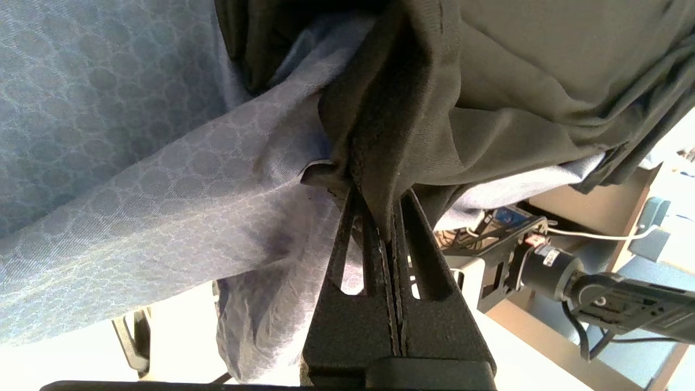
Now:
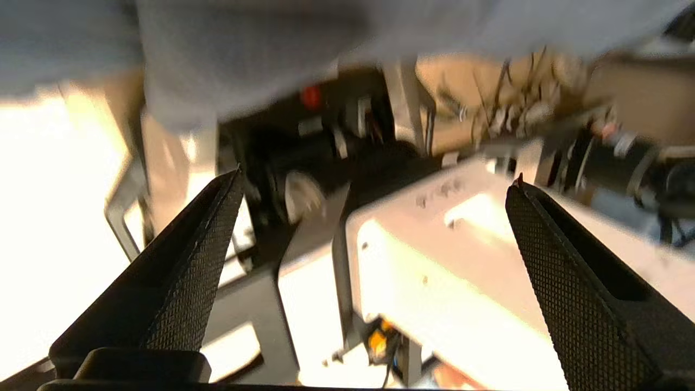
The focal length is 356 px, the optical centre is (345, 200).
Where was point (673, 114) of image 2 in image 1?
[604, 201]
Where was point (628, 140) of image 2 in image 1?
[554, 254]
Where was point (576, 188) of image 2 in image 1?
[517, 290]
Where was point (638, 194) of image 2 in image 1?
[564, 300]
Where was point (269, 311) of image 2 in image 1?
out of view
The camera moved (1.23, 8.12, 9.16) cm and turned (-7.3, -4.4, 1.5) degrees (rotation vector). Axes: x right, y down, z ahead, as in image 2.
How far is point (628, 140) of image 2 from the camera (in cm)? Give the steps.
Match in image 1: (554, 254)
Lens distortion: small
Without the rotation = (554, 254) rotated by (7.3, 4.4, -1.5) degrees = (591, 204)
Disparity in y = 204 - 140 = 64 px
Pixels from centre = 204 - 200 = 4 px
Depth = (focal length × move down - pixels from centre × move ahead) / disparity = (356 × 8.12 - 4 × 9.16) / 64 = (2890.72 - 36.64) / 64 = 2854.08 / 64 = 44.6 cm
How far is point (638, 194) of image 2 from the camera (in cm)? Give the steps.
Match in image 1: (564, 300)
Lens distortion: small
Without the rotation = (564, 300) rotated by (7.3, 4.4, -1.5) degrees = (599, 250)
Disparity in y = 250 - 194 = 56 px
Pixels from centre = 250 - 200 = 50 px
Depth = (focal length × move down - pixels from centre × move ahead) / disparity = (356 × 8.12 - 50 × 9.16) / 56 = (2890.72 - 458) / 56 = 2432.72 / 56 = 43.4 cm
